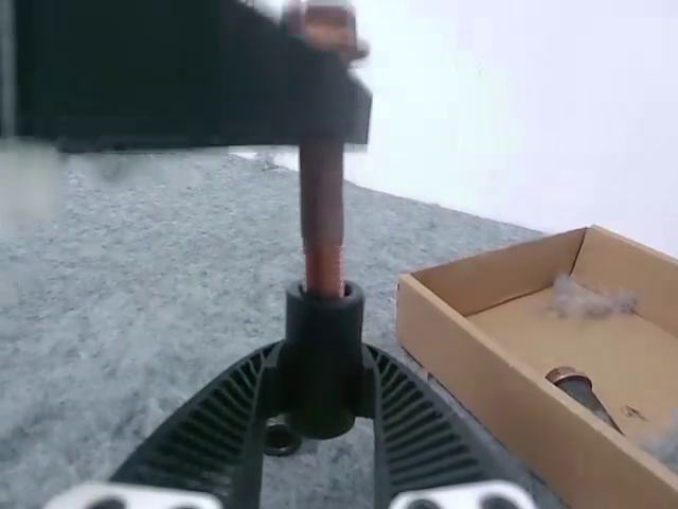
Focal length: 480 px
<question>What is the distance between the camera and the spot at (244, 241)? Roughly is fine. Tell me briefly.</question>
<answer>About 0.40 m.</answer>
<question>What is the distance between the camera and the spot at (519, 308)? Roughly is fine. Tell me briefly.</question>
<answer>About 0.32 m.</answer>
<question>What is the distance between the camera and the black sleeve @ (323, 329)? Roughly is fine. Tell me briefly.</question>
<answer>About 0.11 m.</answer>
